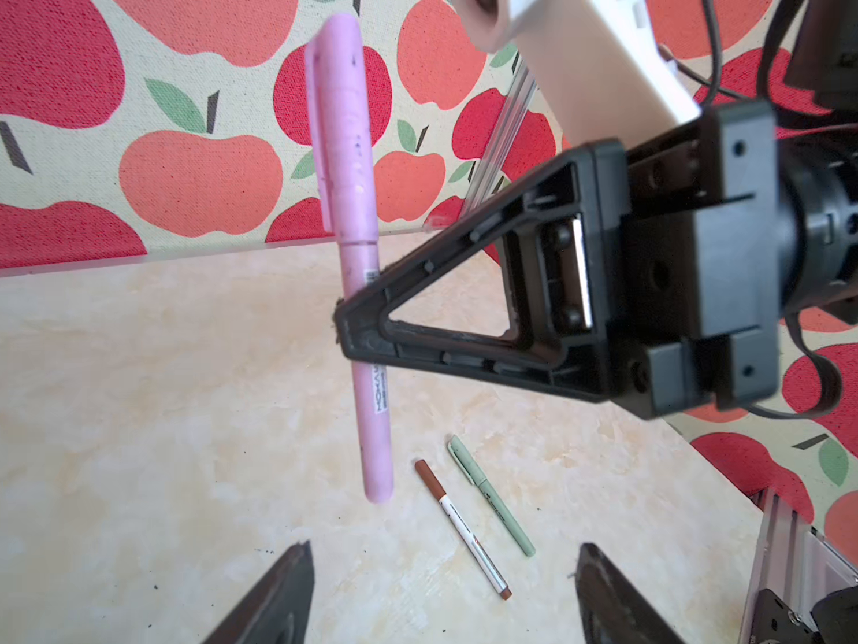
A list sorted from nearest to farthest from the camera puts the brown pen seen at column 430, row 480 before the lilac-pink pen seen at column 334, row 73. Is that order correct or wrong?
Wrong.
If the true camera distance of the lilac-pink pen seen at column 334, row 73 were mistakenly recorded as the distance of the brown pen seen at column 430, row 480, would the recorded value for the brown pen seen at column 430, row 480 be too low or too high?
Too low.
